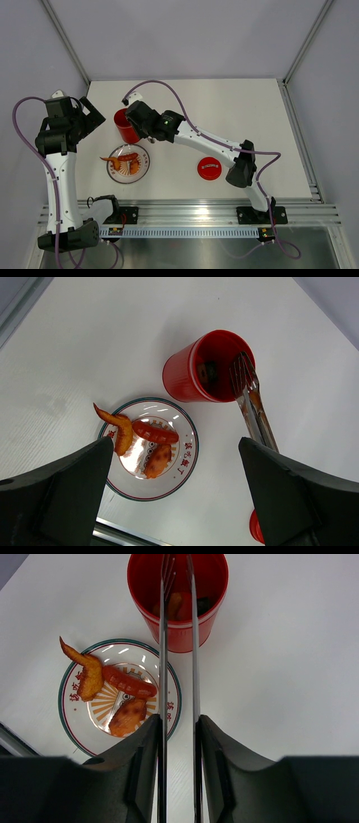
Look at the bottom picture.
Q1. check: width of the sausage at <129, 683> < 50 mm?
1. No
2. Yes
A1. 2.

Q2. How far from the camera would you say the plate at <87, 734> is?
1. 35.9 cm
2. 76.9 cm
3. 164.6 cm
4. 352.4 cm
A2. 1.

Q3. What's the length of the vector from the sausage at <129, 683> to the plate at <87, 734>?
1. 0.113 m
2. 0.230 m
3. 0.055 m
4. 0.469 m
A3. 1.

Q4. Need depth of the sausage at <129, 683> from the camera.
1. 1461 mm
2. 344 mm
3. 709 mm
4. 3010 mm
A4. 2.

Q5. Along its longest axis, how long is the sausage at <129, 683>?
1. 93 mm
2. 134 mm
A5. 1.

